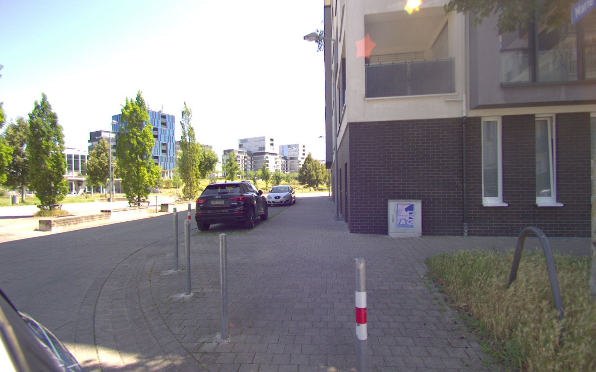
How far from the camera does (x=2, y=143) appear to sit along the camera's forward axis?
10.3 metres

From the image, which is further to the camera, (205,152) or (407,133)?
(205,152)

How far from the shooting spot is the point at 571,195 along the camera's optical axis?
7.56 meters

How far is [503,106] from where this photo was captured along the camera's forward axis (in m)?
7.69

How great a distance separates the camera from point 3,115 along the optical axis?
984 centimetres

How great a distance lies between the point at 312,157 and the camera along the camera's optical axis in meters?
64.7

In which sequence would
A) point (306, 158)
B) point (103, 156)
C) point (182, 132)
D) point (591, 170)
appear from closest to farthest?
point (591, 170)
point (182, 132)
point (103, 156)
point (306, 158)

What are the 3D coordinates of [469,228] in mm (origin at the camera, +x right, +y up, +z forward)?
(4435, -1055, 7802)

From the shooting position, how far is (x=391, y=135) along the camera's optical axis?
27.3 ft

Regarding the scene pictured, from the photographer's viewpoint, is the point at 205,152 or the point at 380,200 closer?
the point at 380,200

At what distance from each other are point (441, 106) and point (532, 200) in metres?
3.18

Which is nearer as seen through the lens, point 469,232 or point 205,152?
point 469,232

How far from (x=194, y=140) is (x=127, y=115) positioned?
7.78 meters

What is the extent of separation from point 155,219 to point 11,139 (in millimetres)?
23727

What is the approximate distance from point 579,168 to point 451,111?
3.26 metres

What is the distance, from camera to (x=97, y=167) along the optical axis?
38.4 m

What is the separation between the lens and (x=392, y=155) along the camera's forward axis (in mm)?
8271

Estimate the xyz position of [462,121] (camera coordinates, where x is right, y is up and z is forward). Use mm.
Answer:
(4378, 1605, 8041)

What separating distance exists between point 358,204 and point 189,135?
20.4 metres

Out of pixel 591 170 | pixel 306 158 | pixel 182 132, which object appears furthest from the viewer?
pixel 306 158

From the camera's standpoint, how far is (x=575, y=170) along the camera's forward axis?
757 cm

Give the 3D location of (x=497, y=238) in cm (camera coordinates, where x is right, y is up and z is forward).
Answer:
(503, -129, 763)

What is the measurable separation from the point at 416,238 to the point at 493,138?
3.27 meters
